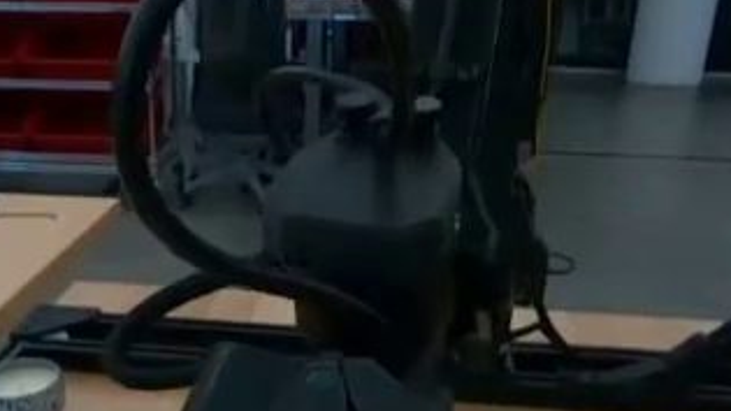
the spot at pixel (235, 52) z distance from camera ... 11ft
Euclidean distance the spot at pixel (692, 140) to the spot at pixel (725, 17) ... 4ft
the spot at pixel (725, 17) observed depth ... 18ft
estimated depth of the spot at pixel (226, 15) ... 11ft
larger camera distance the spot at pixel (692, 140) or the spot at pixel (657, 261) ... the spot at pixel (692, 140)
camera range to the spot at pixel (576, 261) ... 9ft
